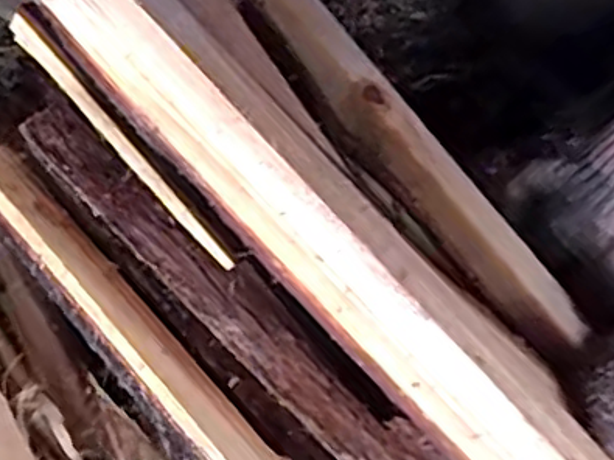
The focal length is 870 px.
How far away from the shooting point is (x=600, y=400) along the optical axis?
26.9cm

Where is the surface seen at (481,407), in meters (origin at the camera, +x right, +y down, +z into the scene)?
(0.048, 0.051, 0.260)

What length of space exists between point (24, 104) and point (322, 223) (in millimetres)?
211

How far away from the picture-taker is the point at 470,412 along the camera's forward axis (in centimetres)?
26.3

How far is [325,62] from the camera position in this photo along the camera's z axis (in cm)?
31.6

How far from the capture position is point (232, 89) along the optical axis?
0.848 ft

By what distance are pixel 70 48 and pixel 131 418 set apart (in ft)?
0.42

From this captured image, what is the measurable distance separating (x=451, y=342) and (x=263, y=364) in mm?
56

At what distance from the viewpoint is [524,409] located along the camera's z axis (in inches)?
10.08

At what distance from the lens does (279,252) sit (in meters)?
0.27

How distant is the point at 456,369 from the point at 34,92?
0.26 metres

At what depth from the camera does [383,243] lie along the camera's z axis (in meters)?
0.26

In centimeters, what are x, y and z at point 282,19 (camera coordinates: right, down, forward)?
(-1.0, -7.8, 31.8)

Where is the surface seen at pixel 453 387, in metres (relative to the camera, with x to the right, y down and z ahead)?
(0.041, 0.045, 0.262)

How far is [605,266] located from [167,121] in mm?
155

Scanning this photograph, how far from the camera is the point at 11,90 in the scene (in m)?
0.41

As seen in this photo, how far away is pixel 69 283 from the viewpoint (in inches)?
11.71
